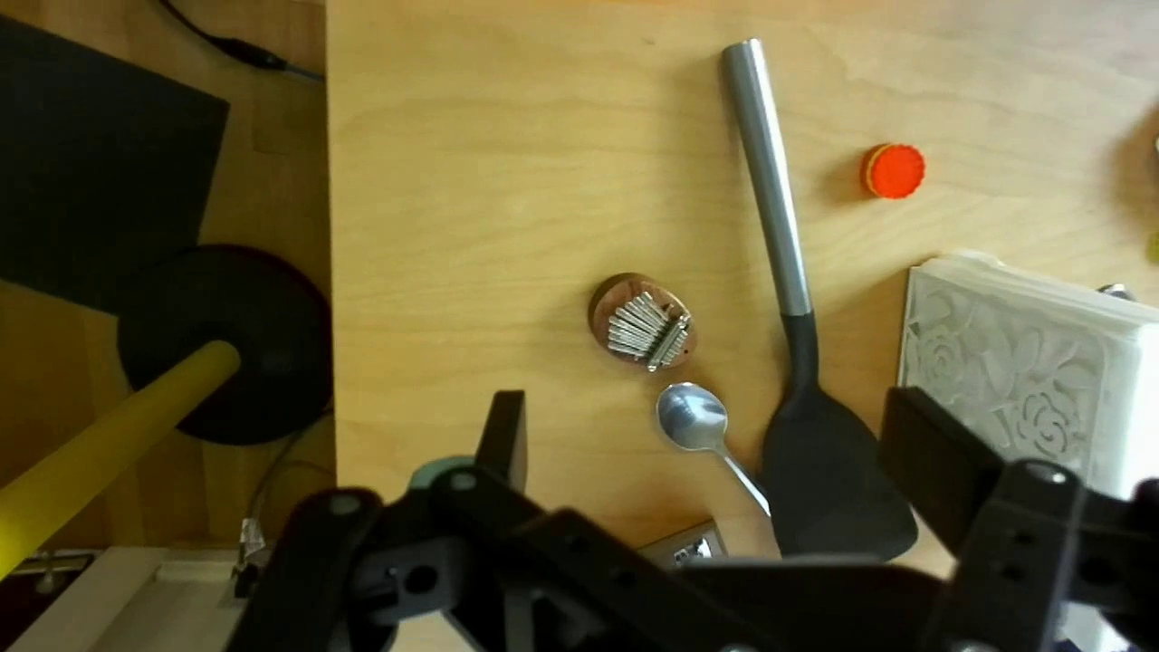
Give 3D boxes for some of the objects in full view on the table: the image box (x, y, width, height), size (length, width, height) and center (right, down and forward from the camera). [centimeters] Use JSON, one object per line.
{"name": "orange bottle cap", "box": [863, 143, 62, 56], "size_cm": [2.9, 2.9, 1.8], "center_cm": [18.5, -9.3, 39.7]}
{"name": "metal spoon", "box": [656, 382, 115, 133], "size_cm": [11.3, 3.9, 2.1], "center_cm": [8.8, 8.0, 43.9]}

